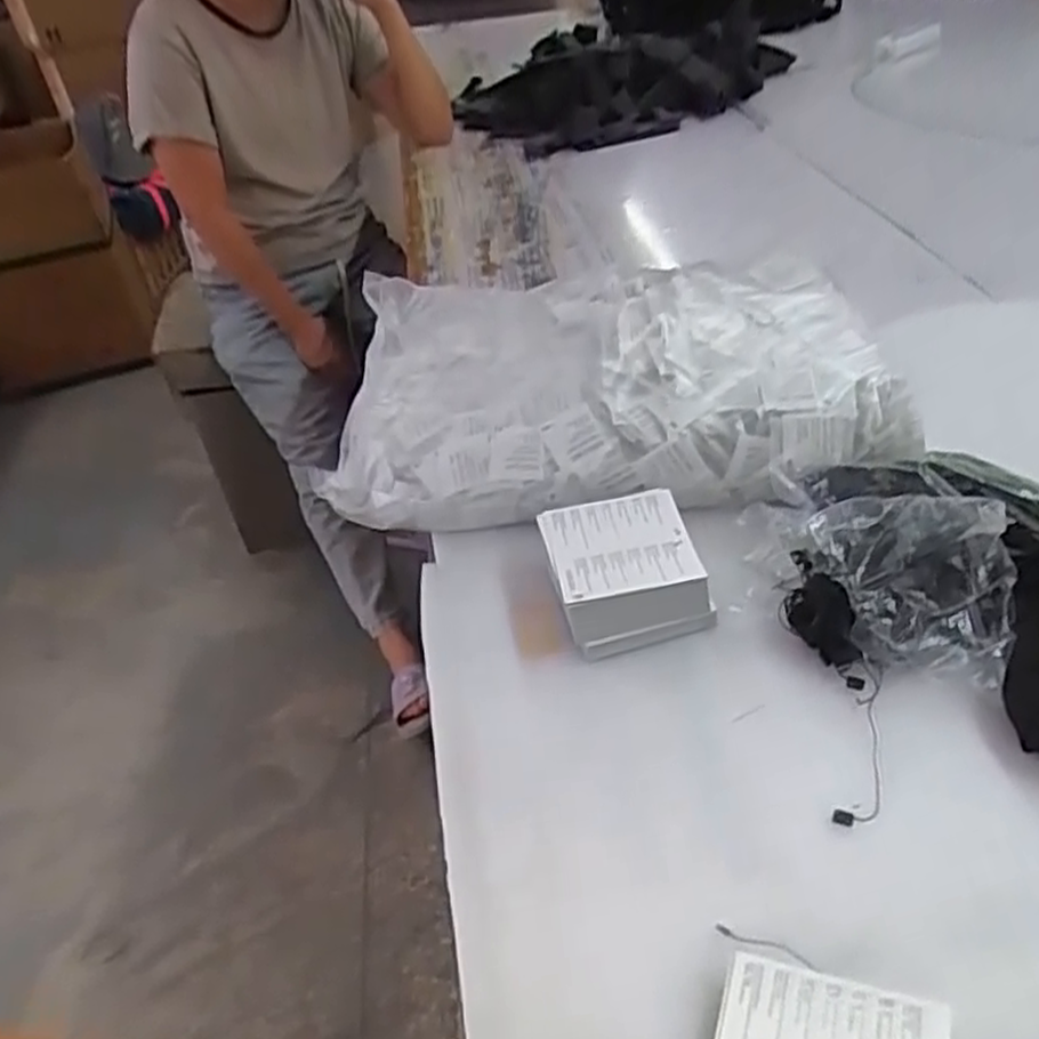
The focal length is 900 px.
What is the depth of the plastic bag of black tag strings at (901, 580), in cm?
53.8
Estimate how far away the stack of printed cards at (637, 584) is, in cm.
60.0
